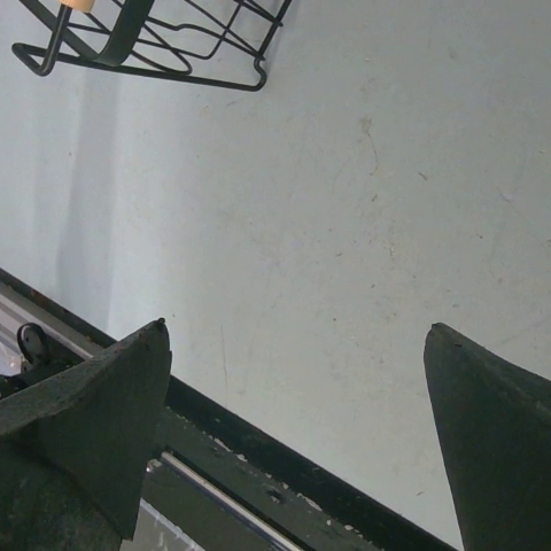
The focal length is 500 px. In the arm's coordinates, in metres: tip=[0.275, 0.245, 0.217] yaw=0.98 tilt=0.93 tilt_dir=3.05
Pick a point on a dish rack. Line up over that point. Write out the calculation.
Dish rack: pixel (187, 40)
Spot straight below the gripper: (470, 271)
Error right in the image ≈ -0.238 m
Error up in the image ≈ 0.187 m
Image right, in the arm's axes = (cos(yaw), sin(yaw)) = (cos(0.98), sin(0.98)) = (0.557, 0.830)
Image up, in the arm's axes = (-sin(yaw), cos(yaw)) = (-0.830, 0.557)
Move = error right * image right + error up * image up = -0.238 * (0.557, 0.830) + 0.187 * (-0.830, 0.557) = (-0.288, -0.093) m
Target = tip + move = (0.275, 0.245) + (-0.288, -0.093) = (-0.013, 0.152) m
Distance to move = sqrt((-0.288)^2 + (-0.093)^2) = 0.303 m
Lined up already (within 0.02 m)? 0.303 >= 0.02, so no
